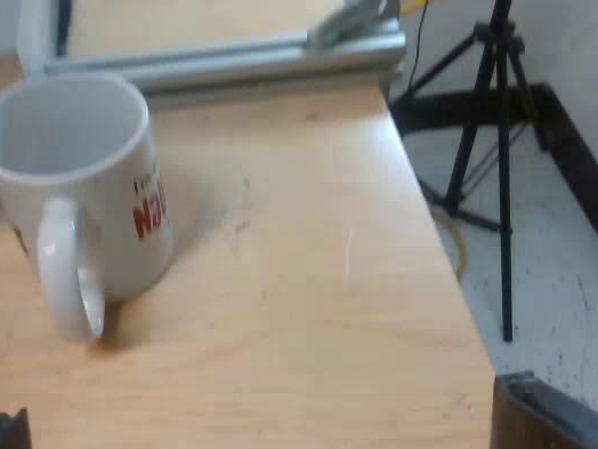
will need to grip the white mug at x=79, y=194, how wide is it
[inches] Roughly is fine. 3 in.
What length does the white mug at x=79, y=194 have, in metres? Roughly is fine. 0.12 m.
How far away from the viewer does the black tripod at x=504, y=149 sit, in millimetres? 1104 mm.
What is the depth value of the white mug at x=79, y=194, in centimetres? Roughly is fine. 30 cm.
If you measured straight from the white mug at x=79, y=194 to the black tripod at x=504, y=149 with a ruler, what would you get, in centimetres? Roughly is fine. 95 cm.
